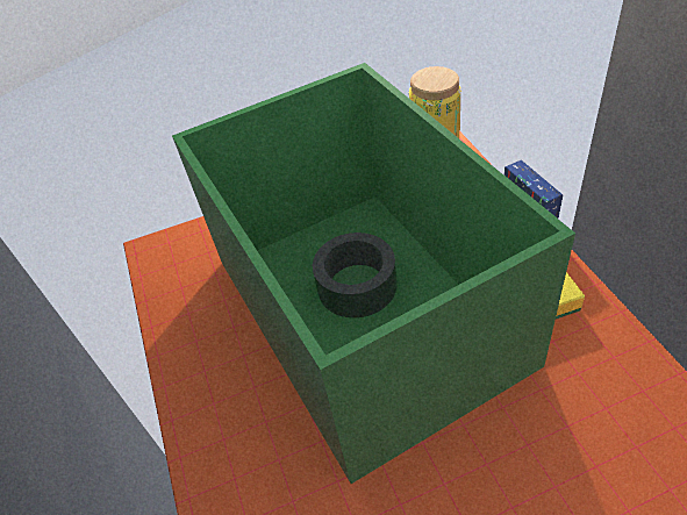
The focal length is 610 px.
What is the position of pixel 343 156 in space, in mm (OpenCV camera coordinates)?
(0, -141, 847)

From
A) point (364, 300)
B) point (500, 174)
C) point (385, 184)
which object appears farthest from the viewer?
point (385, 184)

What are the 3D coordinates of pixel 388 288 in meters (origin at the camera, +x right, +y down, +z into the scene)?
(0.057, 0.040, 0.764)

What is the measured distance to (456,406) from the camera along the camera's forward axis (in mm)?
640

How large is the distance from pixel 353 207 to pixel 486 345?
15.28 inches

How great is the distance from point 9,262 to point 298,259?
0.398 meters

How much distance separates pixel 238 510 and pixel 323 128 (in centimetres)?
47.2

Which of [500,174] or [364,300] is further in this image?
[364,300]

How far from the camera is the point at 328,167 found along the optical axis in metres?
0.847

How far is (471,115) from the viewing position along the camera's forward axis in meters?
2.622

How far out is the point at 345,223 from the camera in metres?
0.895

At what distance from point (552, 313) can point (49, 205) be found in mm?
2387

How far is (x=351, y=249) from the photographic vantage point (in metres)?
0.812

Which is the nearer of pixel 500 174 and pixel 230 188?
pixel 500 174

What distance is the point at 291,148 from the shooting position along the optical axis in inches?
31.30

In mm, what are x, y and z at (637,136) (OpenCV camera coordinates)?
(523, -215, 1057)

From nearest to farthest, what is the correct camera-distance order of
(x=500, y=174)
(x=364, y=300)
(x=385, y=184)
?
(x=500, y=174) < (x=364, y=300) < (x=385, y=184)

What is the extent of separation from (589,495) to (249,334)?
43.5cm

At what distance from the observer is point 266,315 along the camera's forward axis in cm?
64.5

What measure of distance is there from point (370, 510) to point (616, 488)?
0.248 m

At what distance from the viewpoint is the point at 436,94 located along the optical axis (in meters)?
0.845

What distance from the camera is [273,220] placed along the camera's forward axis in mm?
857
